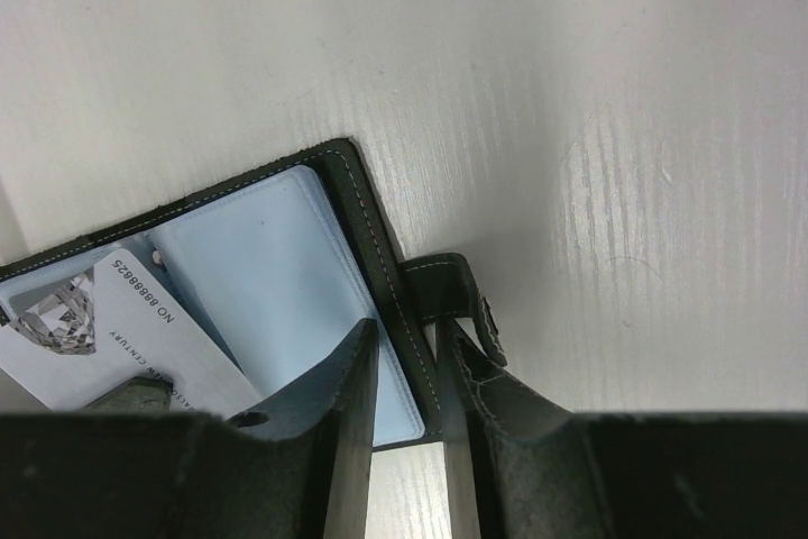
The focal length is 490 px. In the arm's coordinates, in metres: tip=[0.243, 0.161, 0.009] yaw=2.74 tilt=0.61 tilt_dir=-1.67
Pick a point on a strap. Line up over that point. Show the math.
Strap: at (438, 274)
Going straight down, the gripper lands at: (405, 325)
Error right in the picture ≈ 0.010 m
Error up in the picture ≈ 0.017 m
Picture right, in the arm's axes = (cos(yaw), sin(yaw)) = (cos(2.74), sin(2.74)) = (-0.920, 0.391)
Picture up, in the arm's axes = (-sin(yaw), cos(yaw)) = (-0.391, -0.920)
Move = error right · picture right + error up · picture up = 0.010 · (-0.920, 0.391) + 0.017 · (-0.391, -0.920) = (-0.016, -0.012) m
Target = tip + move = (0.243, 0.161) + (-0.016, -0.012) = (0.227, 0.149) m
Distance to move = √((-0.016)² + (-0.012)²) = 0.02000 m
Lined up before the move (within 0.02 m)? 0.02000 ≥ 0.02, so no
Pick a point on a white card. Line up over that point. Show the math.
White card: at (107, 331)
Going straight down, the gripper lands at: (405, 325)
Error right in the picture ≈ -0.095 m
Error up in the picture ≈ -0.003 m
Picture right, in the arm's axes = (cos(yaw), sin(yaw)) = (cos(2.74), sin(2.74)) = (-0.920, 0.391)
Picture up, in the arm's axes = (-sin(yaw), cos(yaw)) = (-0.391, -0.920)
Move = error right · picture right + error up · picture up = -0.095 · (-0.920, 0.391) + (-0.003) · (-0.391, -0.920) = (0.089, -0.034) m
Target = tip + move = (0.243, 0.161) + (0.089, -0.034) = (0.332, 0.127) m
Distance to move = √(0.089² + (-0.034)²) = 0.095 m
Lined up before the move (within 0.02 m)? 0.095 ≥ 0.02, so no
